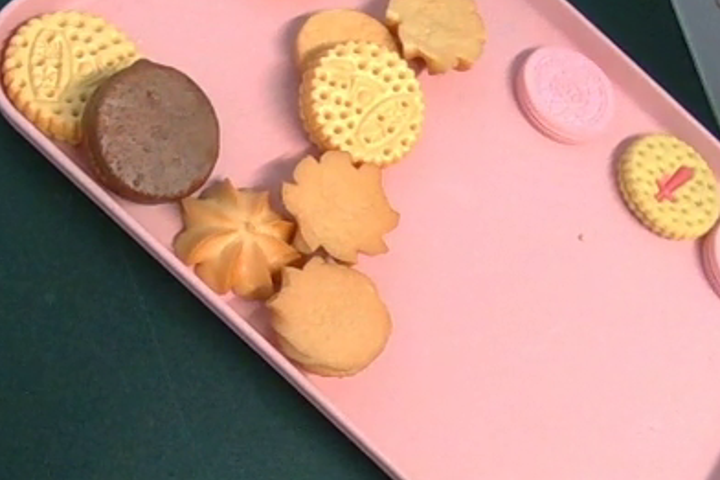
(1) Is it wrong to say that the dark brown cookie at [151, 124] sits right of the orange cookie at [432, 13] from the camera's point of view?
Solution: yes
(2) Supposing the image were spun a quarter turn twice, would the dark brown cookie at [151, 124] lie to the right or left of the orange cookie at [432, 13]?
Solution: right
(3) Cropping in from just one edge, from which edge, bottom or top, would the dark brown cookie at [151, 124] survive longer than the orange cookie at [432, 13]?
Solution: top
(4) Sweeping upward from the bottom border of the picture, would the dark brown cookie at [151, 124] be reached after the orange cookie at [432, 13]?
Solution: no
